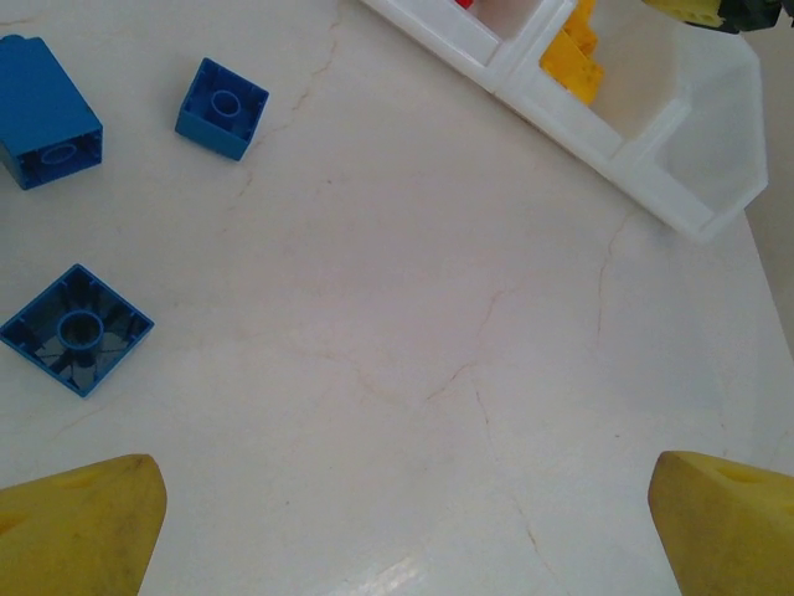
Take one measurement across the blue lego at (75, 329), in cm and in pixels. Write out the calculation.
Actual span ≈ 3.1 cm
Edge pixels: (40, 295), (113, 366)
Span in pixels = √((113 - 40)² + (366 - 295)²) = 102 px
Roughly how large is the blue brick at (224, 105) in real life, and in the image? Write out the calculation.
Actual span ≈ 3.6 cm
Edge pixels: (205, 147), (238, 76)
Span in pixels = √((238 - 205)² + (147 - 76)²) = 78 px
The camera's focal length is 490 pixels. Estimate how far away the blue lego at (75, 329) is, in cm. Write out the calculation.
Distance from the camera = focal length · actual span / span in pixels = 490 · 3.1 / 102 = 14.9 cm
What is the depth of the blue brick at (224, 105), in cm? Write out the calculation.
Distance from the camera = focal length · actual span / span in pixels = 490 · 3.6 / 78 = 22.6 cm
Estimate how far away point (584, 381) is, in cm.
34.1
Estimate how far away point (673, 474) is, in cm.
8.6
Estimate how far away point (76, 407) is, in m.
0.186
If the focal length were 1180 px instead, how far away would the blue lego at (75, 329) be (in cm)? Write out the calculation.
Distance from the camera = focal length · actual span / span in pixels = 1180 · 3.1 / 102 = 35.9 cm
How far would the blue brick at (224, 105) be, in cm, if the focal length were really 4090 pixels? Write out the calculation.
Distance from the camera = focal length · actual span / span in pixels = 4090 · 3.6 / 78 = 188.8 cm
